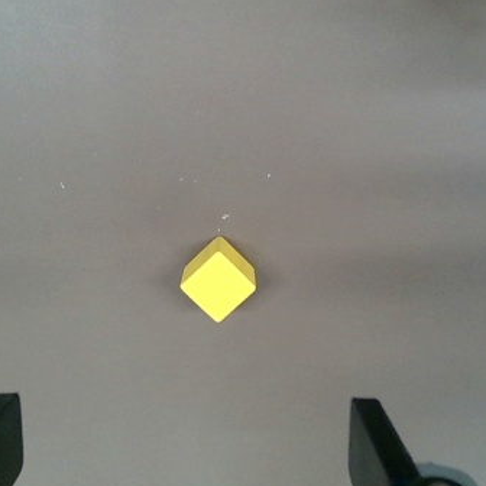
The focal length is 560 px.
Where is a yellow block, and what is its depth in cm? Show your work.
Pixel: (219, 278)
Edges: (195, 303), (242, 257)
Size in the image = sqrt((242 - 195)**2 + (303 - 257)**2) = 66 px
Real size ~ 5.8 cm
Depth = focal length * real size / size in the image = 560 * 5.8 / 66 = 49.2 cm
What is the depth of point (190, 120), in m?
0.510
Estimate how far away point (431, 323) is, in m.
0.556
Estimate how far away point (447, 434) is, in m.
0.588
